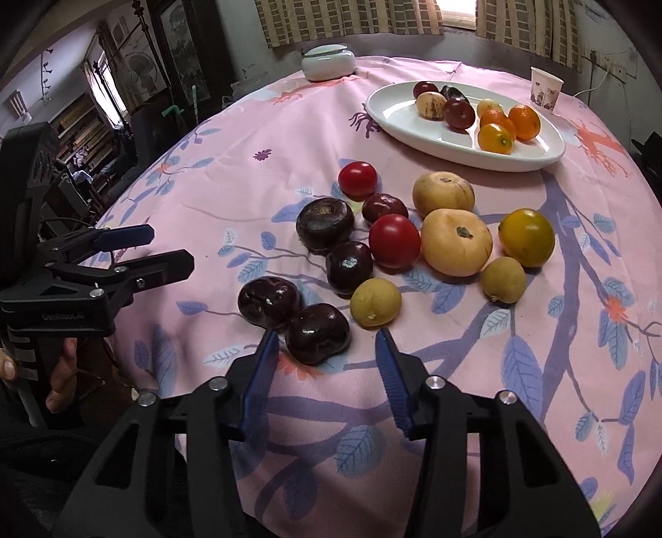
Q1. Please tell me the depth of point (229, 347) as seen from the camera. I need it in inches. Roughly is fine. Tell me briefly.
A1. The estimated depth of point (229, 347) from the camera is 5 in.

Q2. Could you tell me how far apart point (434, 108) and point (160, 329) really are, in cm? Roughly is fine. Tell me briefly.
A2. Straight-line distance, point (434, 108) to point (160, 329): 36 cm.

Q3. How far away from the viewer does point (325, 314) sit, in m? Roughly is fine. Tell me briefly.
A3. The depth of point (325, 314) is 0.13 m.

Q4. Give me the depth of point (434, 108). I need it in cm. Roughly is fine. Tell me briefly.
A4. From where the picture was taken, point (434, 108) is about 24 cm away.

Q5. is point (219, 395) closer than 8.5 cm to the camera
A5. yes

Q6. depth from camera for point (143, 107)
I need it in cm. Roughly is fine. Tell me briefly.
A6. Point (143, 107) appears at a camera distance of 128 cm.

